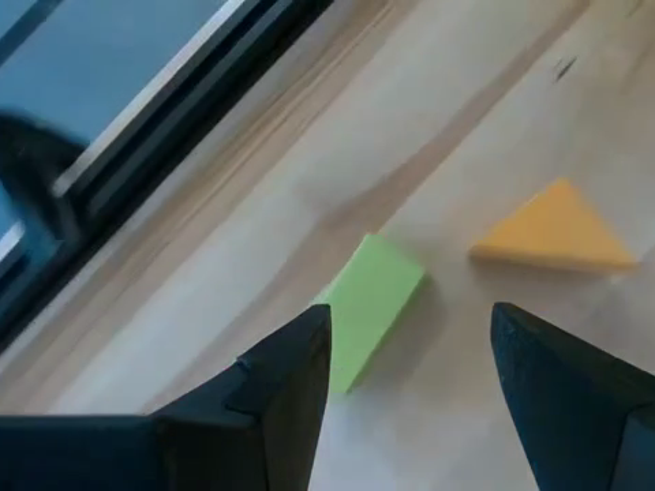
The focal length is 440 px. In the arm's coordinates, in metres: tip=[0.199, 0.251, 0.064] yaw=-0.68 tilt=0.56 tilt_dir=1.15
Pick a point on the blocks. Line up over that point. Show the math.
Blocks: pixel (373, 303)
Going straight down, the gripper lands at: (431, 330)
Gap right in the image ≈ -0.023 m
Gap up in the image ≈ 0.011 m
Image right, in the arm's axes = (cos(yaw), sin(yaw)) = (cos(-0.68), sin(-0.68)) = (0.778, -0.629)
Image up, in the arm's axes = (-sin(yaw), cos(yaw)) = (0.629, 0.778)
Move = gap right × image right + gap up × image up = -0.023 × (0.778, -0.629) + 0.011 × (0.629, 0.778) = (-0.011, 0.023) m
New position = tip + move = (0.199, 0.251) + (-0.011, 0.023) = (0.188, 0.274) m
Length of the move = √((-0.011)² + 0.023²) = 0.025 m
Lined up already (within 0.02 m)? 0.025 ≥ 0.02, so no
